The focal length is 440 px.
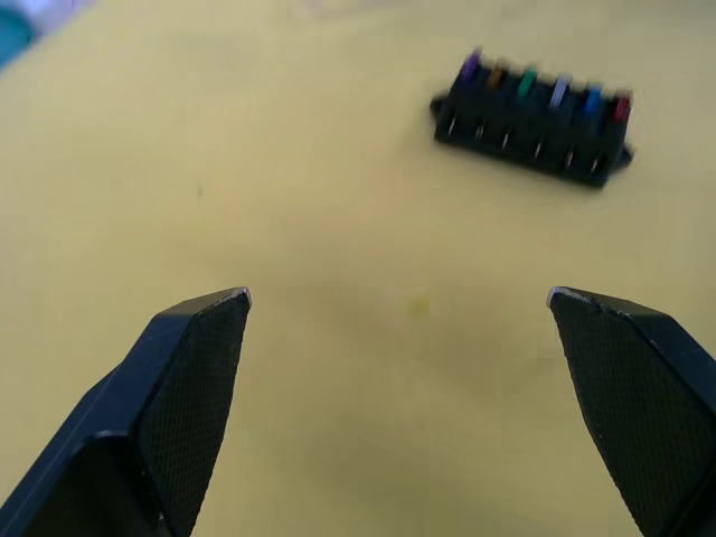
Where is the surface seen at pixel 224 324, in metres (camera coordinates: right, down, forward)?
(-0.026, 0.012, 0.085)

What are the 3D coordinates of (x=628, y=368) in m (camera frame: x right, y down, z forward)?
(0.044, 0.017, 0.072)

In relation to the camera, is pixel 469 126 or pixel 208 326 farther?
pixel 469 126

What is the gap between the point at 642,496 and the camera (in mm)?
68

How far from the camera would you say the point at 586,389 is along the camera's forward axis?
0.084 meters

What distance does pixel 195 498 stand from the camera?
0.229 feet

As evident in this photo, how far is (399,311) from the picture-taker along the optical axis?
17.2 centimetres

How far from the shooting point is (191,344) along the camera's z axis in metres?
0.069

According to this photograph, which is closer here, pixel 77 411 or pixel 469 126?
pixel 77 411

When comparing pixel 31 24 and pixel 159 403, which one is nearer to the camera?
pixel 159 403

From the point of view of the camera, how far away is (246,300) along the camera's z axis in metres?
0.100

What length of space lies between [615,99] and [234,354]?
0.224 m

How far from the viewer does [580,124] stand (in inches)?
8.42

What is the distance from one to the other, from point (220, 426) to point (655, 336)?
0.077 metres

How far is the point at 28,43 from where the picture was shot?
1.079 ft

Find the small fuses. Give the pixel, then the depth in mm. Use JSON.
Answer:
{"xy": [543, 90], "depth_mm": 225}

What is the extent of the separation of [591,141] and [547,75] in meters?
0.085
